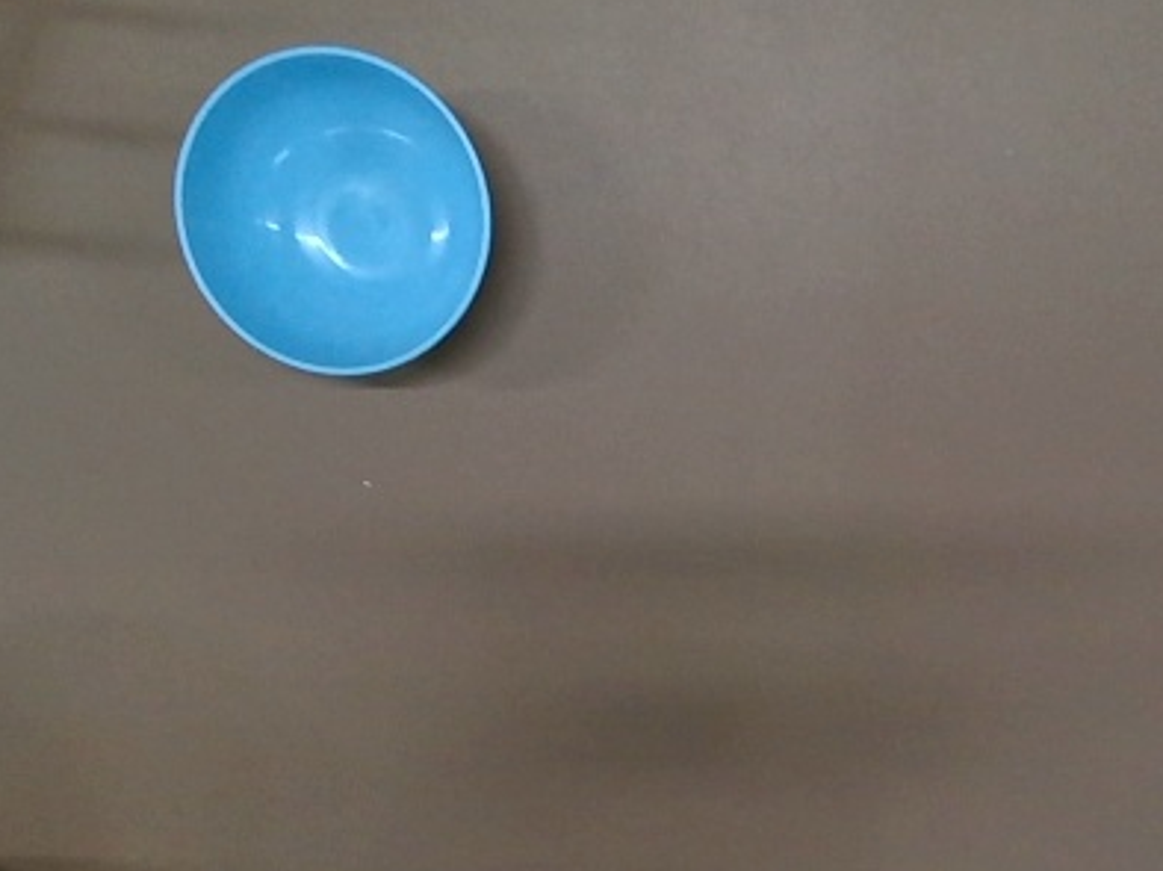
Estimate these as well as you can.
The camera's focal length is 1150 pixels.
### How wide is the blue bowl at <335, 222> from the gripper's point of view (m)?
0.133 meters.

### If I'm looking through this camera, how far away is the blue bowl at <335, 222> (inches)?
20.6 inches.

